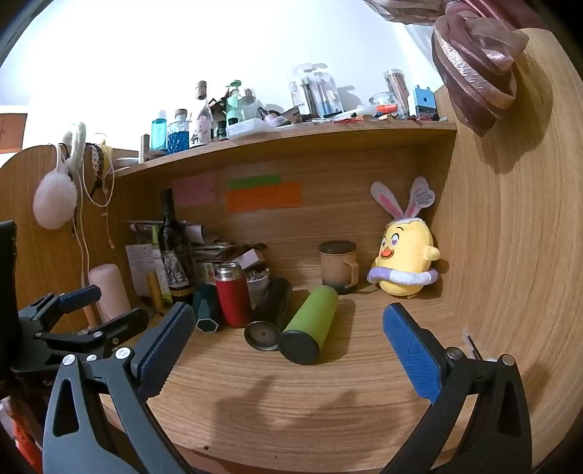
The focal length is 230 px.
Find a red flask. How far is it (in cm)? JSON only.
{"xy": [231, 294], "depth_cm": 41.3}
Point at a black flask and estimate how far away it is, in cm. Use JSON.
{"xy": [272, 310], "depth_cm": 39.3}
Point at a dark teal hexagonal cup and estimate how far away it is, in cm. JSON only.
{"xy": [206, 310], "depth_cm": 41.3}
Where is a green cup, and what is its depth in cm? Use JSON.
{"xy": [310, 326], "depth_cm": 31.9}
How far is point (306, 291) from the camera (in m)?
0.579
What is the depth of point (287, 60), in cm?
50.3
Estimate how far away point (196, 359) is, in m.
0.334
